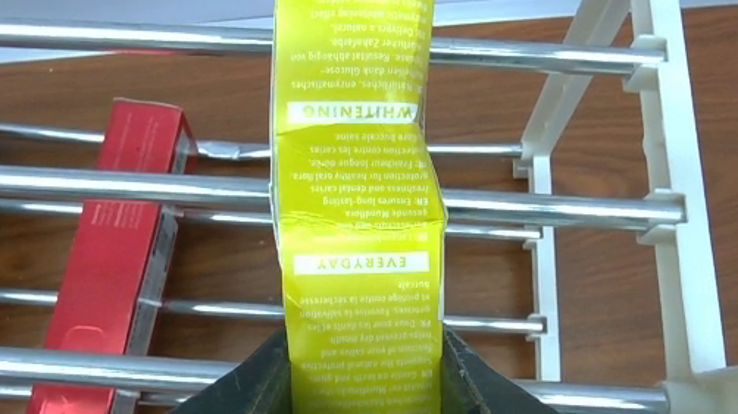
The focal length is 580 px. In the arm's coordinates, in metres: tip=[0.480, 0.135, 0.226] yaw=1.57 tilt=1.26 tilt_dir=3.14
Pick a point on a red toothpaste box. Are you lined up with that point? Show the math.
Red toothpaste box: at (124, 240)
Going straight down, the gripper lands at: (367, 333)
Gap right in the picture: about -0.127 m
Gap up in the picture: about 0.083 m
Picture right, in the arm's axes = (cos(yaw), sin(yaw)) = (cos(1.57), sin(1.57)) = (0.001, 1.000)
Picture up, in the arm's axes = (-sin(yaw), cos(yaw)) = (-1.000, 0.001)
Move = gap right * picture right + gap up * picture up = -0.127 * (0.001, 1.000) + 0.083 * (-1.000, 0.001) = (-0.083, -0.127) m
New position = tip + move = (0.480, 0.135) + (-0.083, -0.127) = (0.397, 0.008) m
Distance to move = sqrt((-0.083)^2 + (-0.127)^2) = 0.152 m
Lined up (within 0.02 m)? 0.152 >= 0.02, so no
